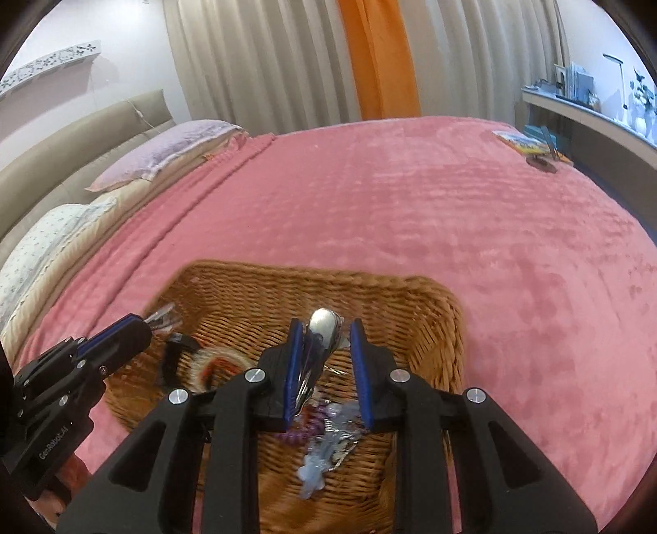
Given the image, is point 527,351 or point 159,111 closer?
point 527,351

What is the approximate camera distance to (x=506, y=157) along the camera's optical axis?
19.44 inches

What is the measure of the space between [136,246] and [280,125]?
5.282ft

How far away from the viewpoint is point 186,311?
258 millimetres

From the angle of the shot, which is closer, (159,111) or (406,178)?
(406,178)

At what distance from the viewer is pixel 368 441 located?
0.470 feet

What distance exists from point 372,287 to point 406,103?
178.5 centimetres

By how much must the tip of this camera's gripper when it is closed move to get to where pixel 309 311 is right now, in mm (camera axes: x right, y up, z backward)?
(-17, -3, -93)

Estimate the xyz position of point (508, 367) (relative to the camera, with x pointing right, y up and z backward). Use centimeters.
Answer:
(15.3, -8.4, -16.1)

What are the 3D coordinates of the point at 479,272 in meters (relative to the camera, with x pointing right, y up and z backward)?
(0.170, -0.006, -0.247)

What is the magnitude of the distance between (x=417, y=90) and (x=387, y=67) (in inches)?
10.65

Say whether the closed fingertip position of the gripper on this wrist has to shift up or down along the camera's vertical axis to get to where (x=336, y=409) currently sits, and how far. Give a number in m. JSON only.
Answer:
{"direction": "down", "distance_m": 0.055}

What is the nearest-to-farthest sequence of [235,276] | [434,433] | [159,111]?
1. [434,433]
2. [235,276]
3. [159,111]

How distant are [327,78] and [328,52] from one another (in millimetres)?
203

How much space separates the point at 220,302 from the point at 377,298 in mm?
179

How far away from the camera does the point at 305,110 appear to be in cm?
159.9

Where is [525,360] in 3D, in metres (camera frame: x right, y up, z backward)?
(0.172, -0.081, -0.158)

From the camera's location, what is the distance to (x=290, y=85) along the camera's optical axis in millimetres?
1480

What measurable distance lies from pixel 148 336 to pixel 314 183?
0.478 m

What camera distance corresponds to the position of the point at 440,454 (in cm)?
4.6

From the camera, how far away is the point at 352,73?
1.359 meters

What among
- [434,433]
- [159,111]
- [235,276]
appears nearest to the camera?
[434,433]

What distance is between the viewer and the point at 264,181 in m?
0.631

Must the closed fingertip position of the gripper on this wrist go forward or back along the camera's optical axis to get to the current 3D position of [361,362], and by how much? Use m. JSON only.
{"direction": "back", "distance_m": 0.039}

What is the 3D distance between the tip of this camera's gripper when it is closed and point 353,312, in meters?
0.077

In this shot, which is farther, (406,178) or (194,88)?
(194,88)

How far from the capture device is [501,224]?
299 mm
